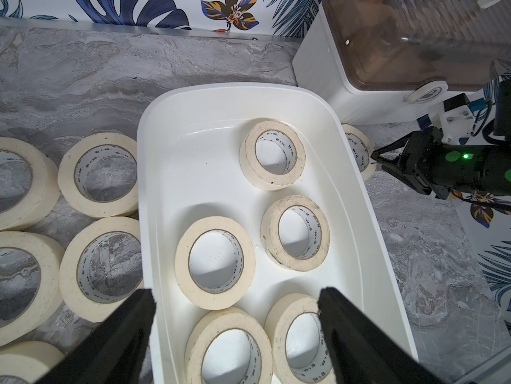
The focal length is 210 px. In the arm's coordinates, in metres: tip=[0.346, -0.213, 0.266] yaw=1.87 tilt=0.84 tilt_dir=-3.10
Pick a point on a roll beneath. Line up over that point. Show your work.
Roll beneath: pixel (29, 359)
Where the gripper would land: (192, 272)
Error right in the picture ≈ -0.171 m
Error up in the picture ≈ -0.080 m
Picture right, in the arm's axes = (cos(yaw), sin(yaw)) = (cos(1.87), sin(1.87)) = (-0.295, 0.956)
Picture up, in the arm's axes = (-sin(yaw), cos(yaw)) = (-0.956, -0.295)
Move = error right × picture right + error up × picture up = -0.171 × (-0.295, 0.956) + (-0.080) × (-0.956, -0.295) = (0.127, -0.140) m
Goal = tip + move = (0.346, -0.213) + (0.127, -0.140) = (0.473, -0.353) m
Length of the move = √(0.127² + (-0.140)²) = 0.189 m
Lined up before moving (within 0.02 m)? 0.189 ≥ 0.02, so no
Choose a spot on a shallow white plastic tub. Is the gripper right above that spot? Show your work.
Shallow white plastic tub: pixel (195, 124)
Where the gripper would land: (192, 272)
Error right in the picture ≈ -0.011 m
Error up in the picture ≈ 0.225 m
Picture right, in the arm's axes = (cos(yaw), sin(yaw)) = (cos(1.87), sin(1.87)) = (-0.295, 0.956)
Picture up, in the arm's axes = (-sin(yaw), cos(yaw)) = (-0.956, -0.295)
Move = error right × picture right + error up × picture up = -0.011 × (-0.295, 0.956) + 0.225 × (-0.956, -0.295) = (-0.212, -0.077) m
Goal = tip + move = (0.346, -0.213) + (-0.212, -0.077) = (0.134, -0.290) m
Length of the move = √((-0.212)² + (-0.077)²) = 0.226 m
Lined up (within 0.02 m)? 0.226 ≥ 0.02, so no
